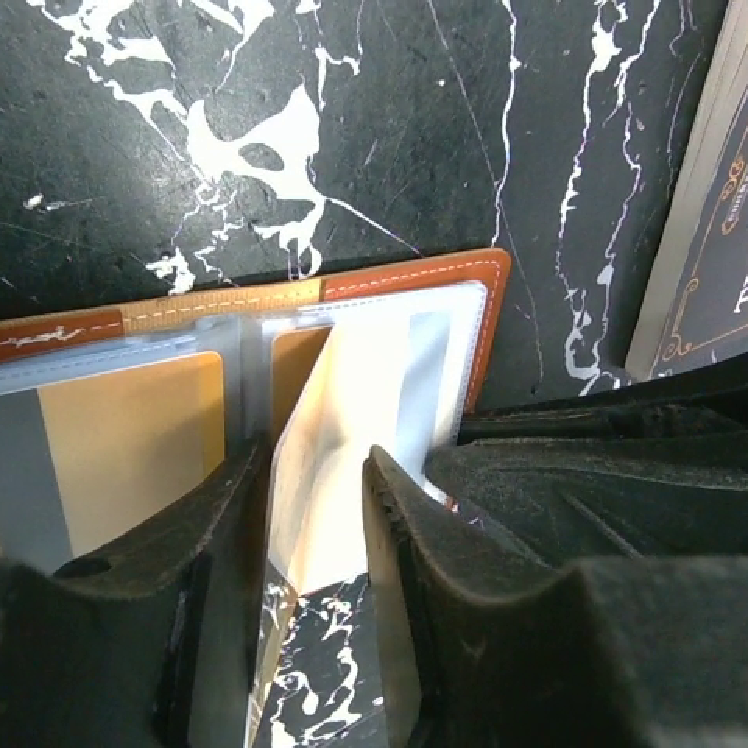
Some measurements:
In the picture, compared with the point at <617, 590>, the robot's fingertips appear higher.
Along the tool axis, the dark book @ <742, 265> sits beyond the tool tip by 8.8 cm.
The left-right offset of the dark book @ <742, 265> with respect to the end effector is 15.1 cm to the right.
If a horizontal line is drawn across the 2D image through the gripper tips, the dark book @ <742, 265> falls above it.
